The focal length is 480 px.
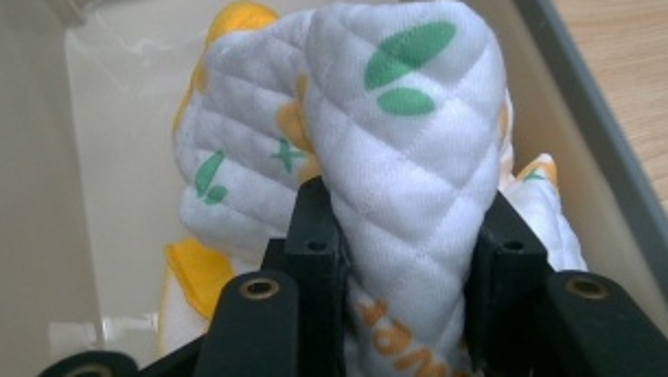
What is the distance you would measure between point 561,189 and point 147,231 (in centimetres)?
16.8

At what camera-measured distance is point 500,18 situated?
0.17 meters

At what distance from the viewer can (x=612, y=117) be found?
14.1 cm

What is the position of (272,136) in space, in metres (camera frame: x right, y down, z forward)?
(-0.015, -0.013, 0.118)

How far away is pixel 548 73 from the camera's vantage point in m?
0.16

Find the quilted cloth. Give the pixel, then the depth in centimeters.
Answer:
(395, 143), 7.7 centimeters

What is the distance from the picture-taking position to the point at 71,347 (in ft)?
0.56

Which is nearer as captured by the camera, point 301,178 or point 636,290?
point 301,178

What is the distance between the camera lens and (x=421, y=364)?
0.266 feet

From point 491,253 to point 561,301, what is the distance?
1.3 cm

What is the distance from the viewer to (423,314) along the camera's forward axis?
0.258 feet

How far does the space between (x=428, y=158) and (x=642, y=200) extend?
92 millimetres

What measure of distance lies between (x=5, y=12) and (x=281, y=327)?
19.8 centimetres

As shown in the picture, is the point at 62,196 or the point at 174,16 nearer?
the point at 62,196

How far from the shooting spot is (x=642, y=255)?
0.447 ft

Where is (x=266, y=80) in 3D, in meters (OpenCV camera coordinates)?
(-0.015, -0.024, 0.107)

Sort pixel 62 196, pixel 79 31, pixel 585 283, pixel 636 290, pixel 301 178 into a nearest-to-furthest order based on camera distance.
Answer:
pixel 585 283, pixel 301 178, pixel 636 290, pixel 62 196, pixel 79 31

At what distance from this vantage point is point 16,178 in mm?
166
